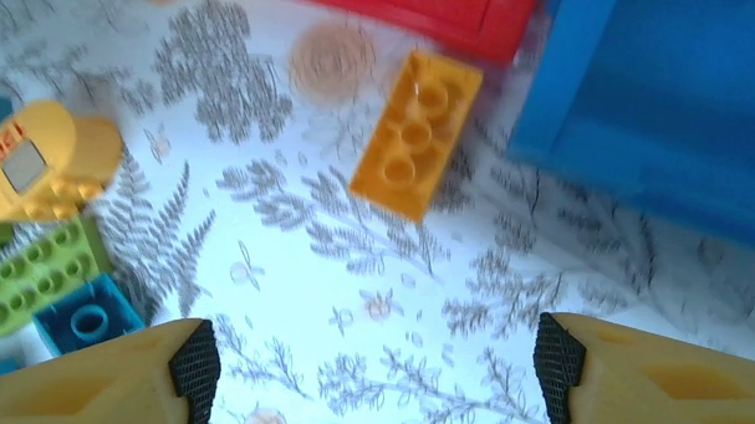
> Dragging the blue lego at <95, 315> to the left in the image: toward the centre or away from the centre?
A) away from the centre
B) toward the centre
A) away from the centre
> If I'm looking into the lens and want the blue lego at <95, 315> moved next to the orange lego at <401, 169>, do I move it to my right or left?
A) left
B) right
A) left
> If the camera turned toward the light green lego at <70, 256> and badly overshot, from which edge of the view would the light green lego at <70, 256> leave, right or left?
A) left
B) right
B) right
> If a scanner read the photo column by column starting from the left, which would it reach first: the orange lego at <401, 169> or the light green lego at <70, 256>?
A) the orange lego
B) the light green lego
B) the light green lego
